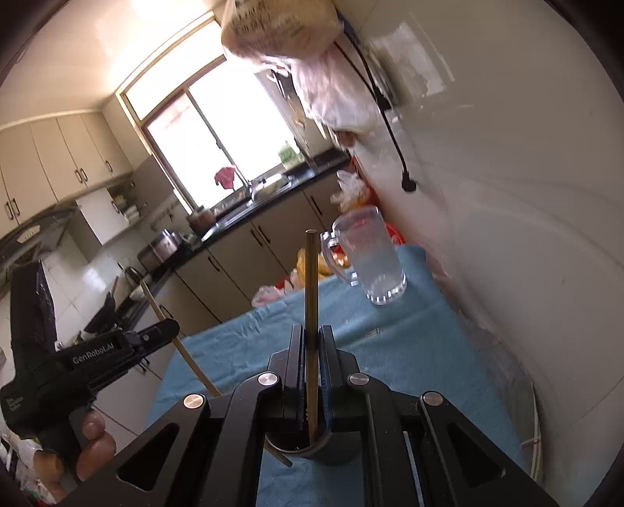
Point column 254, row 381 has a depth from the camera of 0.08 meters.
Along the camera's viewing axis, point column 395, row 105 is 0.36 meters out.
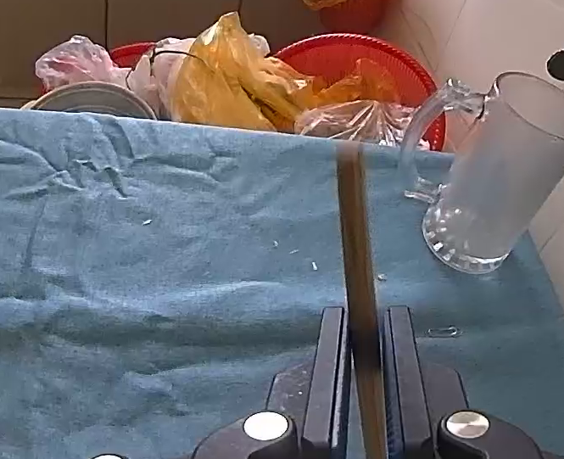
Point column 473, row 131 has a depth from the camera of 0.35 meters.
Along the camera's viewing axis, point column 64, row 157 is 0.40 meters out.
